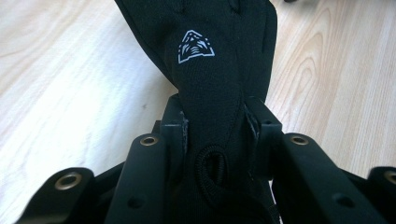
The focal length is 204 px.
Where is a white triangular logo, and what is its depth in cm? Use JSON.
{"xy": [196, 45], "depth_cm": 9.6}
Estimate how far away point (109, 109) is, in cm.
16.6
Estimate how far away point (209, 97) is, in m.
0.090
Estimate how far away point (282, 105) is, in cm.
19.0
